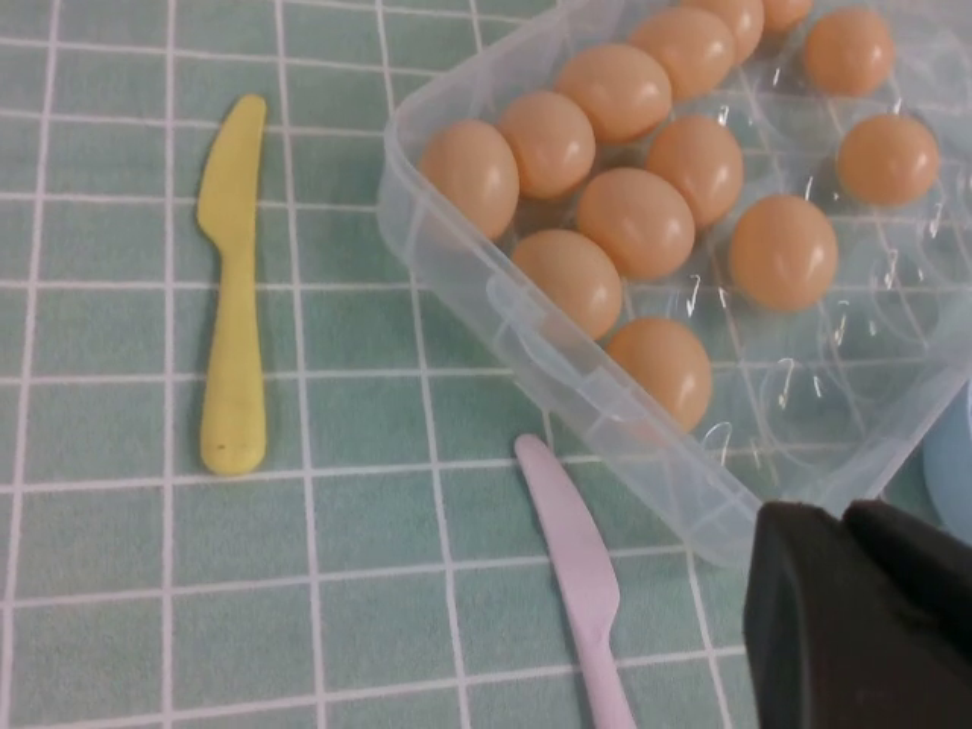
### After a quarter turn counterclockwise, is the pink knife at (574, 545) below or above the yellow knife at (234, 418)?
Above

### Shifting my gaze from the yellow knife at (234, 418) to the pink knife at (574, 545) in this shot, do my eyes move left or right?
Right

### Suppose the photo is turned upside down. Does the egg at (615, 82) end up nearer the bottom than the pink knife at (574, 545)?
Yes

